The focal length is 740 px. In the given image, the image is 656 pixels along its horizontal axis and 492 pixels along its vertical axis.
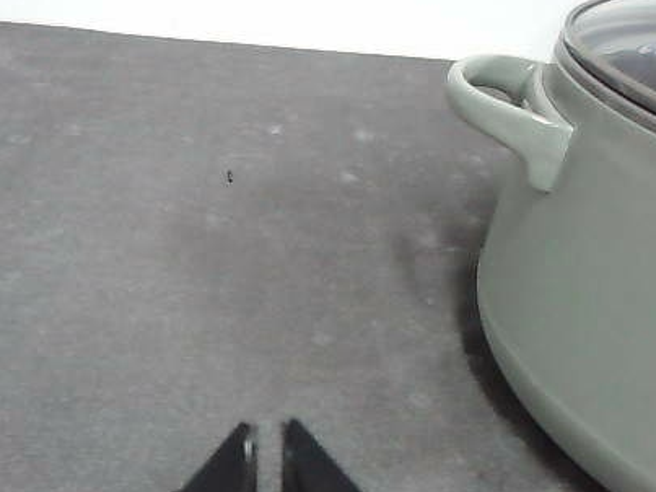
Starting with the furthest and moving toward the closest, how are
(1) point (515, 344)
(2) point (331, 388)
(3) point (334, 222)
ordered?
1. (3) point (334, 222)
2. (2) point (331, 388)
3. (1) point (515, 344)

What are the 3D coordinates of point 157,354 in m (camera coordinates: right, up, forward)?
(-0.074, -0.047, 0.314)

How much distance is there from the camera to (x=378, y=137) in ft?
1.80

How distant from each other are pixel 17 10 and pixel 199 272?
44.8cm

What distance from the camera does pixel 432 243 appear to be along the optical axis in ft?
1.39

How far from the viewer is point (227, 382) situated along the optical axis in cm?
30.4

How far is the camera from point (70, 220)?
39.9 cm

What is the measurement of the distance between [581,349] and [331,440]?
0.10 metres

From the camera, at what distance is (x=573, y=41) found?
0.893ft

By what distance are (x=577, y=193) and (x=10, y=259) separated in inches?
10.47

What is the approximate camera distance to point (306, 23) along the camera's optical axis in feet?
2.34

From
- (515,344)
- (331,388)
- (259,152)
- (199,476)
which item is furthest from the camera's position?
(259,152)

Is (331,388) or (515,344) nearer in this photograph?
(515,344)

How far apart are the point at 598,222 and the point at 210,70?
463mm

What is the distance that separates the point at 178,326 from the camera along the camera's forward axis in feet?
1.09

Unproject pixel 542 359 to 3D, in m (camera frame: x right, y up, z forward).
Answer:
(0.076, -0.040, 0.267)

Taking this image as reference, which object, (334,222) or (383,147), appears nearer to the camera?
(334,222)

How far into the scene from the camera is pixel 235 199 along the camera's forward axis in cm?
44.2

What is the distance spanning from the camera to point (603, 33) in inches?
12.15

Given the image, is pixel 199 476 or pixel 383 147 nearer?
pixel 199 476

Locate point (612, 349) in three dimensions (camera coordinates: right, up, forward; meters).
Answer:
(0.089, -0.033, 0.238)

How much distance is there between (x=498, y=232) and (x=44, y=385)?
0.19 metres

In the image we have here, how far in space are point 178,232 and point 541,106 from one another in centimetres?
21.1
